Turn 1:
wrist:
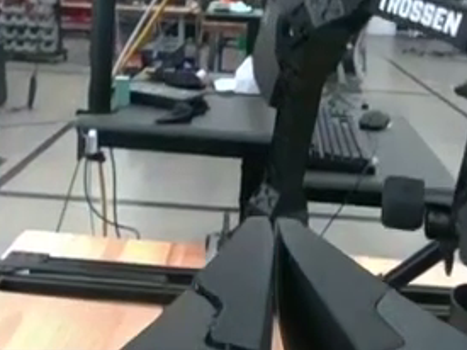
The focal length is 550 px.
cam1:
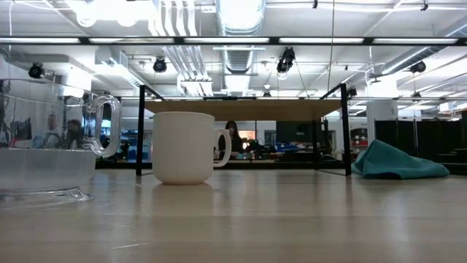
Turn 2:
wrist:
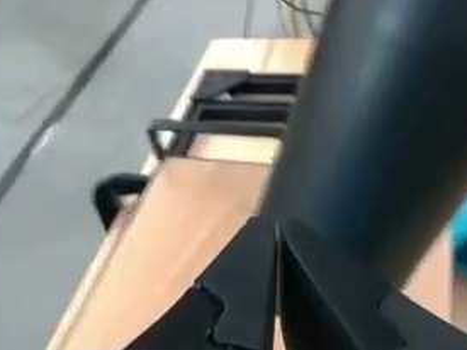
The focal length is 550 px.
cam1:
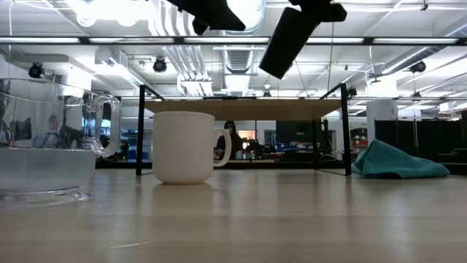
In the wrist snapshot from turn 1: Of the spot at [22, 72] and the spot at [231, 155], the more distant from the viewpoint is the spot at [22, 72].
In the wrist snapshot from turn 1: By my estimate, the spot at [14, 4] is 15.5 feet from the camera.
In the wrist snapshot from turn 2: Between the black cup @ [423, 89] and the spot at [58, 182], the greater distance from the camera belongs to the spot at [58, 182].
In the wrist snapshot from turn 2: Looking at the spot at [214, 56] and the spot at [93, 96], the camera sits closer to the spot at [214, 56].
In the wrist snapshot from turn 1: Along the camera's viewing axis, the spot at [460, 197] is 1.6 feet out.
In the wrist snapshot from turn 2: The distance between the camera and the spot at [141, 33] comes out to 8.4 feet.
